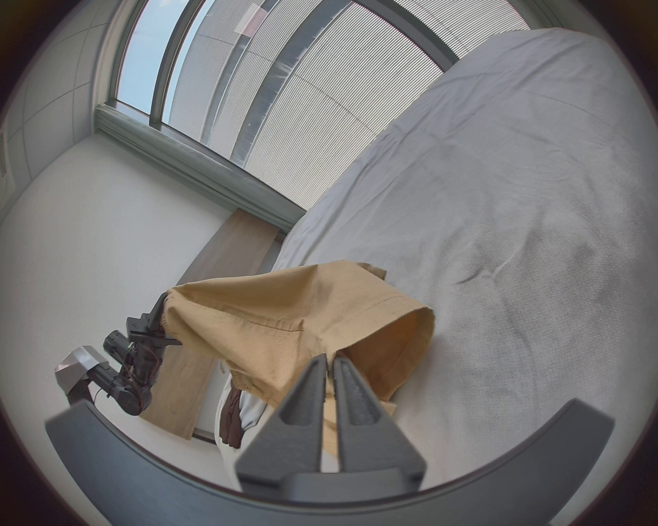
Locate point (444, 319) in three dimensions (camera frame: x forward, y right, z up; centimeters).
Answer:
(14.6, 11.0, -5.4)

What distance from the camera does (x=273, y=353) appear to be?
184mm

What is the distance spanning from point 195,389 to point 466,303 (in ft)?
3.554

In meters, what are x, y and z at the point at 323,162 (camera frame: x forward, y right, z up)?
(1.094, -0.034, 0.677)

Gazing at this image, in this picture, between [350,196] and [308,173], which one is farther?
[308,173]

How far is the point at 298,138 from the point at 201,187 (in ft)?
2.824

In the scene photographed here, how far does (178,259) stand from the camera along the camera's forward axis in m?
0.920

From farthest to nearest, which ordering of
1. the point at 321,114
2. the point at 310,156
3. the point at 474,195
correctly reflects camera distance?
the point at 310,156, the point at 321,114, the point at 474,195

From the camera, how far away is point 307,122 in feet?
3.016

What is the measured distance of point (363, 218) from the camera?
1.330 feet

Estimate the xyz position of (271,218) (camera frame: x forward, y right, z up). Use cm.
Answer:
(134.2, -45.1, 34.8)

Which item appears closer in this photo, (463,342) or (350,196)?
(463,342)

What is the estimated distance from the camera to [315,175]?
1.171 metres

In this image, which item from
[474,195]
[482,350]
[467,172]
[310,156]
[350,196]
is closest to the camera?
[482,350]

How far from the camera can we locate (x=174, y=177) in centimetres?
110.4

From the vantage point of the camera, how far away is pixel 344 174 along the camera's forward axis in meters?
0.905

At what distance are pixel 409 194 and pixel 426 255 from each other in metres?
0.152

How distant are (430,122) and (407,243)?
40.5cm

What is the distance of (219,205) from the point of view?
1298 millimetres

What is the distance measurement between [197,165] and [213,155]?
0.576 feet

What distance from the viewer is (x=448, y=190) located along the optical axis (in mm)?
215

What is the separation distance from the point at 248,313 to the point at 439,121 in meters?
0.570

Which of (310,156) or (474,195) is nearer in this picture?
(474,195)
